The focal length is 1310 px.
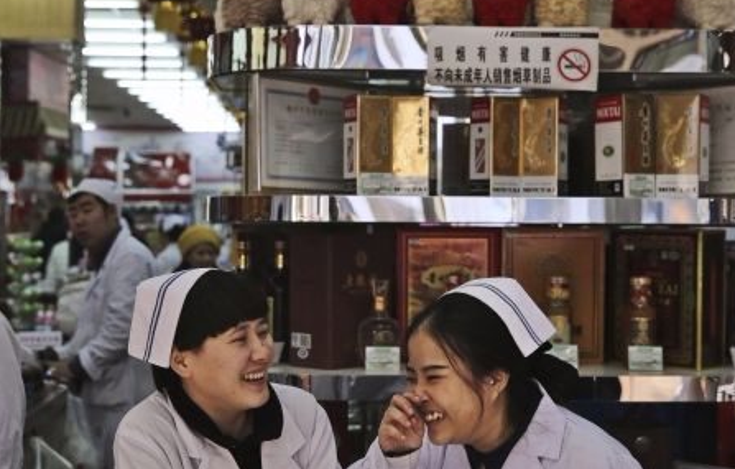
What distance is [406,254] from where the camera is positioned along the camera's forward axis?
3.64 meters

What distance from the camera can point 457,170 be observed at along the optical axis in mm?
3770

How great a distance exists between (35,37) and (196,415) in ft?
31.2

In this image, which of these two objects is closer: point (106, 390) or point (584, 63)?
point (584, 63)

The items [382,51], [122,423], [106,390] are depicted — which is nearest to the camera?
[122,423]

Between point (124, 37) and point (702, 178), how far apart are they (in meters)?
12.4

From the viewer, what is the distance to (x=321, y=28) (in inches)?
139

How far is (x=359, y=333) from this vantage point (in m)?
3.66

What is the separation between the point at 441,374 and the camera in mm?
2448

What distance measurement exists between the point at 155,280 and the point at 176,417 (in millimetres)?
260

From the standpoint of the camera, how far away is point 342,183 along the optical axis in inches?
150

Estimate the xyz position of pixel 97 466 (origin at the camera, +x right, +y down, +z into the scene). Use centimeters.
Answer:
(-117, 101, 564)

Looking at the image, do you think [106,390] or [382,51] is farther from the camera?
[106,390]

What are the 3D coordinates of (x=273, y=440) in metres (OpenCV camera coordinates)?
(-0.18, 0.39, 2.48)

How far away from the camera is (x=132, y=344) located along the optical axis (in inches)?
95.6

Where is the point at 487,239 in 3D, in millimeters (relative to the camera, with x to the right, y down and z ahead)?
(333, 14, 3650)

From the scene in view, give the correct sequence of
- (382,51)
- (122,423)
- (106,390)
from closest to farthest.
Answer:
(122,423)
(382,51)
(106,390)

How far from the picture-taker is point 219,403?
2439 mm

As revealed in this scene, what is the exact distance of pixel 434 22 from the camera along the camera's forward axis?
3.60 metres

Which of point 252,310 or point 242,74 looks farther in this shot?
point 242,74

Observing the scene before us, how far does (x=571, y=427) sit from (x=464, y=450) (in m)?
0.22

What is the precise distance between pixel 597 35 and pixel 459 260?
714 millimetres

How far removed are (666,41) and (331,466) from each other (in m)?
1.68
